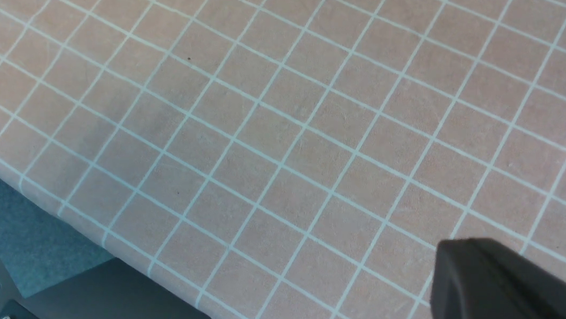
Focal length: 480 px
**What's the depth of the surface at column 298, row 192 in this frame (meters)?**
0.376 m.

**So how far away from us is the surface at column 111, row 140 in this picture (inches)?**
15.7 in.

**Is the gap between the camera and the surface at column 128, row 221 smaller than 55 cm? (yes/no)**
Yes.

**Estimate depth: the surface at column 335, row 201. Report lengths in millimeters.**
372 mm.

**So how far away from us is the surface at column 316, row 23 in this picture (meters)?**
0.415 m.

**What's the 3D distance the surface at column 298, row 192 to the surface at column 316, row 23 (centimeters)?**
14.9 cm.

